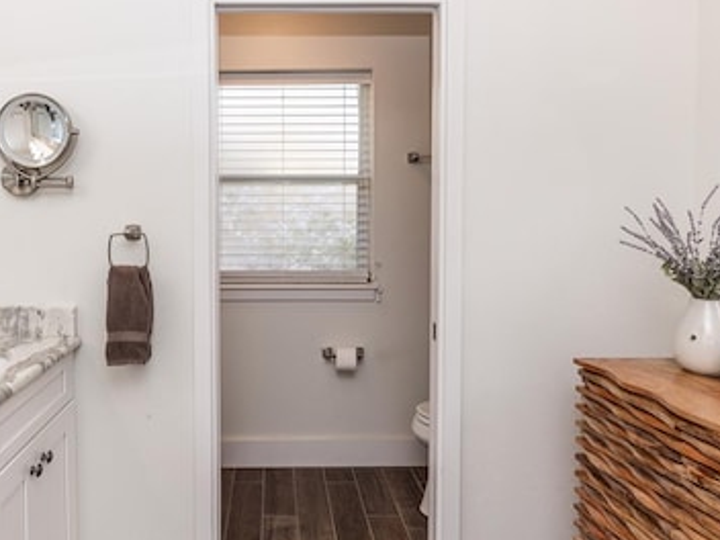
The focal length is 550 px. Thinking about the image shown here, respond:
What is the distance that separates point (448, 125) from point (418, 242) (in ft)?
3.66

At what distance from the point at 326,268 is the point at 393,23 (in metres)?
1.33

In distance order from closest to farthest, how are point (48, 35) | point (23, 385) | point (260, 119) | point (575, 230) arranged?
point (23, 385)
point (48, 35)
point (575, 230)
point (260, 119)

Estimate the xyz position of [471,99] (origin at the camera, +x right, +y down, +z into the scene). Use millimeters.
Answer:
(366, -596, 1922)

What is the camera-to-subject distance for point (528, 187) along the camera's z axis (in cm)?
199

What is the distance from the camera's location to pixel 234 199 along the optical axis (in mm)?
2861

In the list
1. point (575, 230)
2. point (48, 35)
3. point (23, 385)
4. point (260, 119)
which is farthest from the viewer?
point (260, 119)

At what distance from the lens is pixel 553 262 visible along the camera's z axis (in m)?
2.03

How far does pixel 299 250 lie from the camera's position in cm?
294

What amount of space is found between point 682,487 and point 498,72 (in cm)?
130

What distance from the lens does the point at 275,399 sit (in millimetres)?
2941

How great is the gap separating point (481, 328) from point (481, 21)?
3.47 feet

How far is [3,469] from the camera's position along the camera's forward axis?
132 centimetres

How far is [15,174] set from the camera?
1660mm

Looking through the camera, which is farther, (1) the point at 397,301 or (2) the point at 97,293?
(1) the point at 397,301

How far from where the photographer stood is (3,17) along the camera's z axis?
1628 mm

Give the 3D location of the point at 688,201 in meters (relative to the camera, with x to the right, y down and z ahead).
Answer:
(1.10, -0.25, 2.08)

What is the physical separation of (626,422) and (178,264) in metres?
1.42

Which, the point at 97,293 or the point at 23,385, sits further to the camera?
the point at 97,293

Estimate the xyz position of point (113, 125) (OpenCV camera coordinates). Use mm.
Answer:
(-848, -495, 1726)

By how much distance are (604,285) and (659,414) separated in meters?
0.62

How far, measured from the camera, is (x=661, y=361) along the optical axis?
6.11 ft

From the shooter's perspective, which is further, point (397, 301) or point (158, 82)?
point (397, 301)
